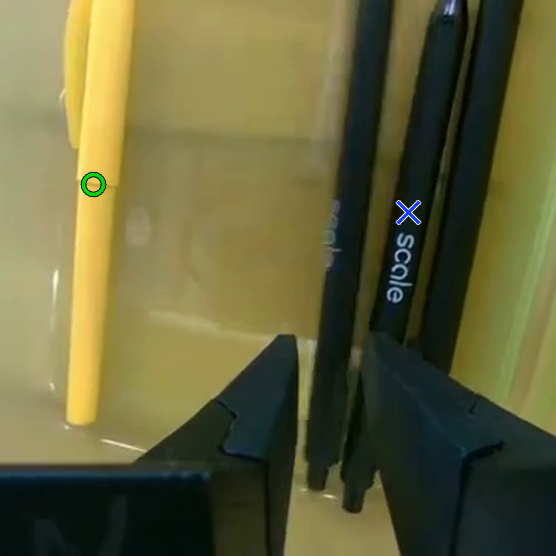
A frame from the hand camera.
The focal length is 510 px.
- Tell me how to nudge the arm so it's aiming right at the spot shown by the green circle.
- Go 0.068 m to the left and 0.029 m up.
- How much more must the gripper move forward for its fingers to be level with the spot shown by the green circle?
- 0.049 m along the approach axis.
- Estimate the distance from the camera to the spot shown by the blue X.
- I'd say 0.126 m.
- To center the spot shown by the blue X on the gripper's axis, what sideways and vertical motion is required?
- The move is 0.019 m to the right and 0.026 m up.
